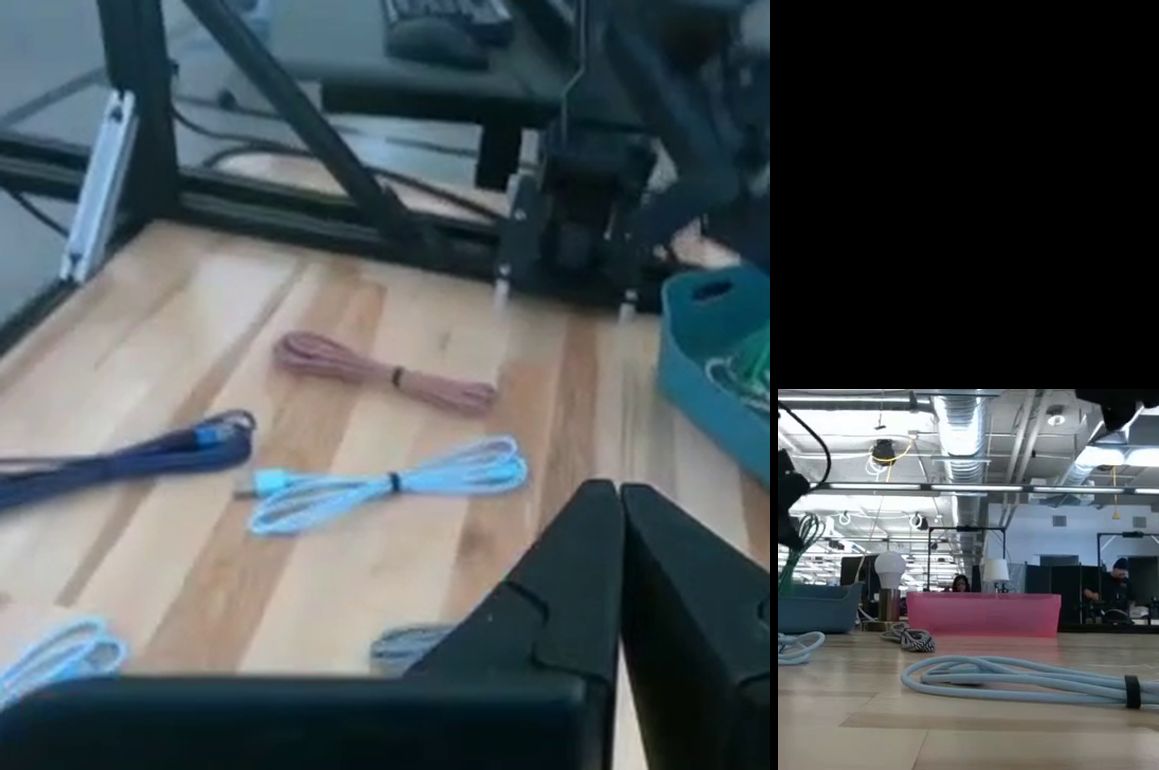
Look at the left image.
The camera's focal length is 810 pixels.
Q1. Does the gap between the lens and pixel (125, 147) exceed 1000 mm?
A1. Nope.

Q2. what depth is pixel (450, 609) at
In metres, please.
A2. 0.429 m or so.

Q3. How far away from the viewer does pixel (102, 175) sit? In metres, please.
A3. Pixel (102, 175) sits about 0.662 m away.

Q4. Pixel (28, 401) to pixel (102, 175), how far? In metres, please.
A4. The distance is about 0.205 m.

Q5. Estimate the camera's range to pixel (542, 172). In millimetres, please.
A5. The camera is 628 mm from pixel (542, 172).

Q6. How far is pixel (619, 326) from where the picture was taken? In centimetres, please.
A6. It's roughly 64.7 cm from the lens.

